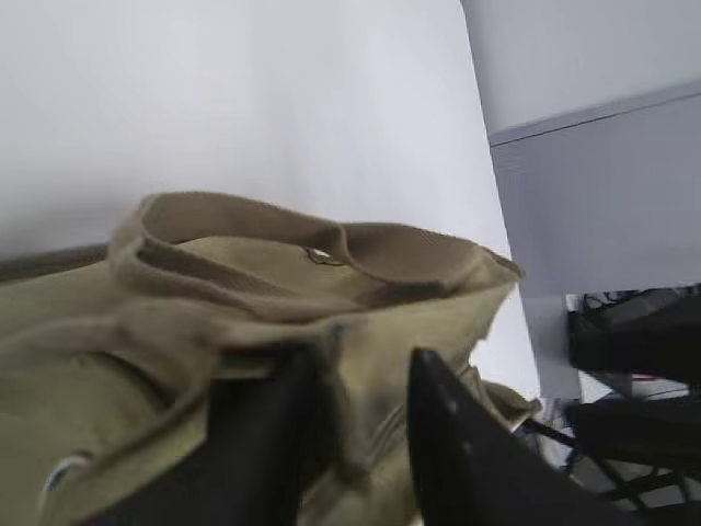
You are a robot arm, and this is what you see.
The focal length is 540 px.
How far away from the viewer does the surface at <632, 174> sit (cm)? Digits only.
100.7
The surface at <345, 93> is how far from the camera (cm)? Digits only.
46.7
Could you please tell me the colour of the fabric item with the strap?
Olive green or khaki
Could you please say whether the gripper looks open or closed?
It appears to be open
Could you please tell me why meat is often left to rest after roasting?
Resting lets the juices settle back into the meat, so it stays moist when carved.
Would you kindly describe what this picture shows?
A blurry close-up shows an olive-khaki fabric item with a looped strap against a pale surface, with dark gripper parts at the bottom and dark objects on the right.
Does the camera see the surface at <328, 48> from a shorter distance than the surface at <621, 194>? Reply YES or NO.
YES.
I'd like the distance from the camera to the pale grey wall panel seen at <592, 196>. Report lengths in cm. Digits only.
107.4
